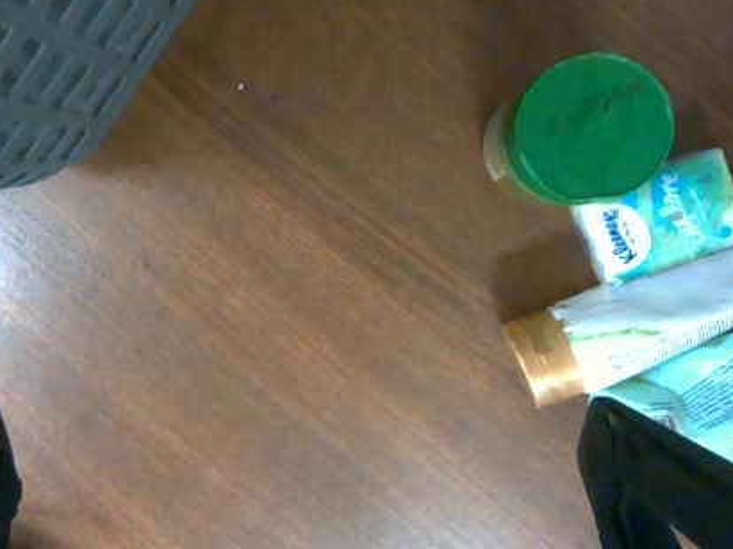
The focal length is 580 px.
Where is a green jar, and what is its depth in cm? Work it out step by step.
Pixel: (580, 138)
Opposite edges: (547, 71), (610, 197)
Apparent span = sqrt((610 - 547)^2 + (197 - 71)^2) = 141 px
True span: about 6.2 cm
Depth = focal length * true span / apparent span = 580 * 6.2 / 141 = 25.5 cm
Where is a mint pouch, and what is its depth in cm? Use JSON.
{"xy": [676, 220], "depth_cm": 29.7}
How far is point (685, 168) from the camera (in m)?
0.297
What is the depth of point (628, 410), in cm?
8.9
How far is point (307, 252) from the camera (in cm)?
35.8
